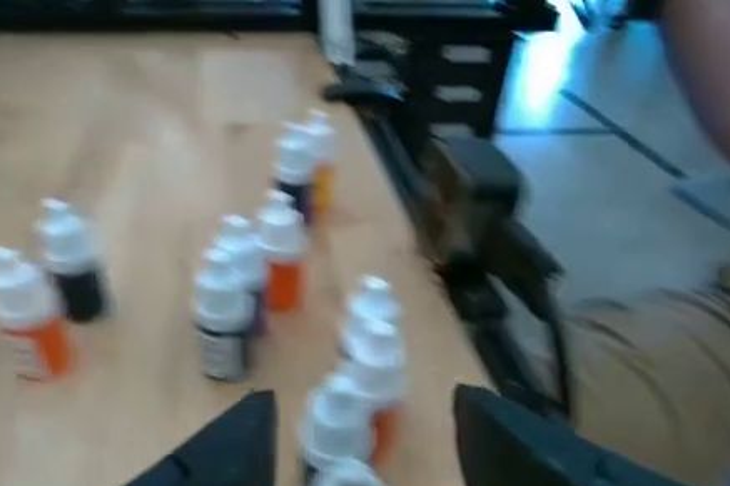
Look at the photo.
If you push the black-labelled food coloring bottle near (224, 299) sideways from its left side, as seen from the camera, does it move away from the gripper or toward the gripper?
Toward the gripper.

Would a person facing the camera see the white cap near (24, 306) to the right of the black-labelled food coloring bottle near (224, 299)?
Yes.

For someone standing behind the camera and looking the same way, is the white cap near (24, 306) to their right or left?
Left.

